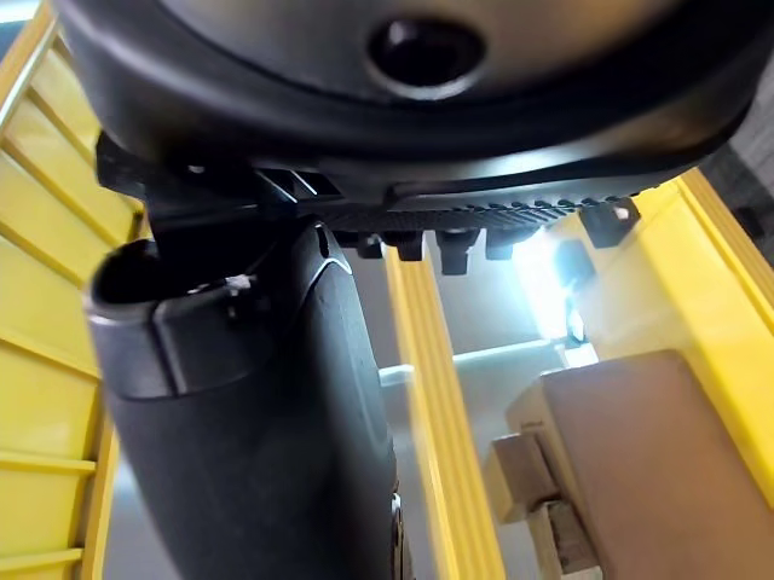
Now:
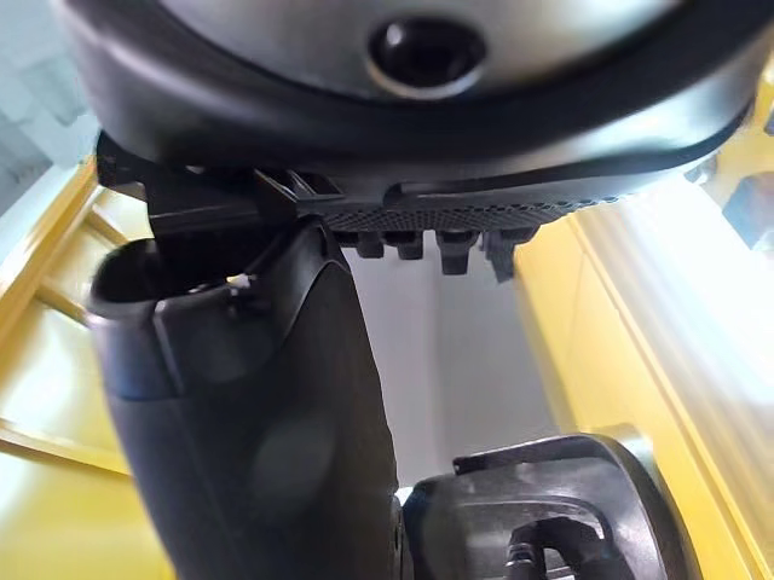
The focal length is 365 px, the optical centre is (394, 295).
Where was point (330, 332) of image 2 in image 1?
on the gripper
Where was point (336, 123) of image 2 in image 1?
on the gripper
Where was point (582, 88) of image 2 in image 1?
on the gripper
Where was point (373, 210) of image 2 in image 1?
on the gripper
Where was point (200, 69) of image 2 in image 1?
on the gripper
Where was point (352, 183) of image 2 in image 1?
on the gripper
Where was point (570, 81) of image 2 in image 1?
on the gripper
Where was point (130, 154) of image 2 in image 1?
on the gripper
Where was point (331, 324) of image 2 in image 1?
on the gripper
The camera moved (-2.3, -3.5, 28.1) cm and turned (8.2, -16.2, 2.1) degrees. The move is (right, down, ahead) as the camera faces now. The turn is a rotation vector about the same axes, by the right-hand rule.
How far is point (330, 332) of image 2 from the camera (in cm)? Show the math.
Match in image 1: it moves with the camera, so can't triangulate
Depth ≈ 6.4 cm
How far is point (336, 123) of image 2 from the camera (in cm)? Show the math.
Match in image 1: it moves with the camera, so can't triangulate
Depth ≈ 4.9 cm
